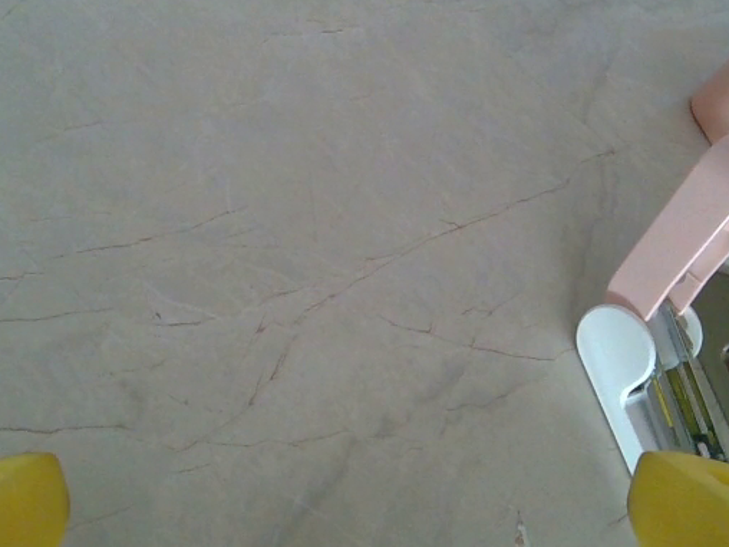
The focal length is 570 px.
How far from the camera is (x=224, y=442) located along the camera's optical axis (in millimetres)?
127

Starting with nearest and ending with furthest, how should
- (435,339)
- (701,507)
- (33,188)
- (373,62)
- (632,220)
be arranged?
(701,507)
(33,188)
(435,339)
(373,62)
(632,220)

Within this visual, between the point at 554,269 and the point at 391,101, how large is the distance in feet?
0.263

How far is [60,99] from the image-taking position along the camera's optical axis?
0.460ft

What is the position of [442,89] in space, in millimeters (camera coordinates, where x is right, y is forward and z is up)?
(28, 206, 67)

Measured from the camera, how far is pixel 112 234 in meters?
0.133

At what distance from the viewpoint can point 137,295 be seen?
0.131 meters

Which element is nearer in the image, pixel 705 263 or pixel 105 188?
pixel 105 188

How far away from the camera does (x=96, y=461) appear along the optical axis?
0.114 m

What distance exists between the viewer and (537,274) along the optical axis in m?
0.191

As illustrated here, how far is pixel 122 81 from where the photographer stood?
0.492 feet

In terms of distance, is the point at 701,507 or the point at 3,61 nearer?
the point at 701,507

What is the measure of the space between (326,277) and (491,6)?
15.6 cm

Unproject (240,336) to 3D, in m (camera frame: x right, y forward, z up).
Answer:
(-0.031, 0.138, -0.016)

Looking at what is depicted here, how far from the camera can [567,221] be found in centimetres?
20.8

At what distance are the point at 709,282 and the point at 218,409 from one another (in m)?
0.172

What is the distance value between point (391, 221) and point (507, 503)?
8.6cm

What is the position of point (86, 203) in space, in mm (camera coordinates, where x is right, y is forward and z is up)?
(-67, 134, 17)

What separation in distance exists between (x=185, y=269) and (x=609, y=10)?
25.6 cm

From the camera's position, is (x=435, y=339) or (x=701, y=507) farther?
(x=435, y=339)

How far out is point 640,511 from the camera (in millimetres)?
93

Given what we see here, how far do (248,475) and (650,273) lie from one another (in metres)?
0.122

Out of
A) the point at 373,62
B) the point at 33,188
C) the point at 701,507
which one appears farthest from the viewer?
the point at 373,62
